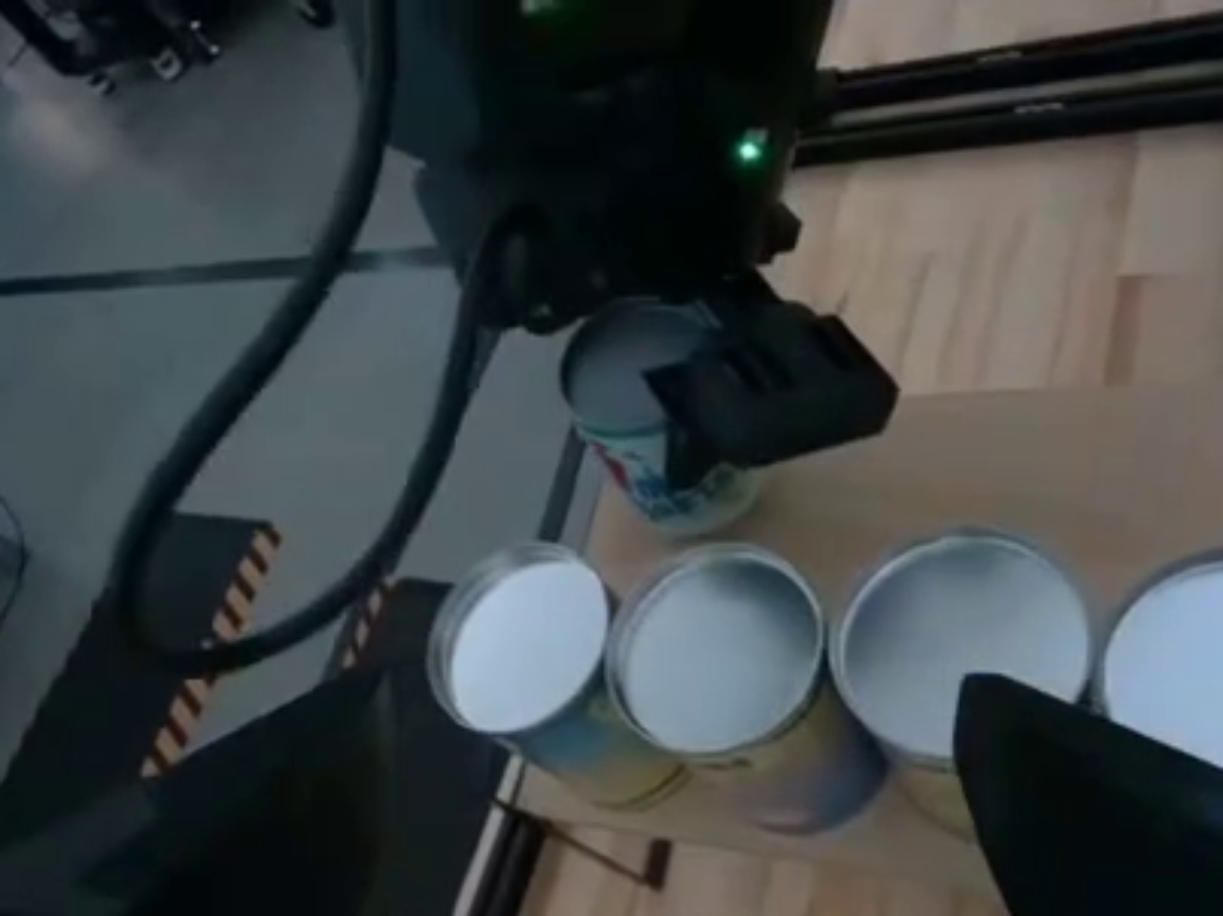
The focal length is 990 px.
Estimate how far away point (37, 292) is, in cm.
329.7
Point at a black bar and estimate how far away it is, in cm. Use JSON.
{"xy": [1191, 101], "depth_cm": 59.2}
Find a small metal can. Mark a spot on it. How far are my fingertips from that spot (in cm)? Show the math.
Where the fingertips would meet: at (699, 728), depth ≈ 11.0 cm
Small metal can: at (969, 608), depth ≈ 26.3 cm
Forward = object depth − fingertip depth = 26.3 − 11.0 = 15.3 cm
Right of the fingertips ≈ 8.7 cm
Down from the fingertips ≈ -0.5 cm
Straight-line distance = √(forward² + right² + down²) = √(15.3² + 8.7² + (-0.5)²) = 17.6 cm
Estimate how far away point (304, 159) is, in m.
2.963
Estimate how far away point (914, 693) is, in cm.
25.9
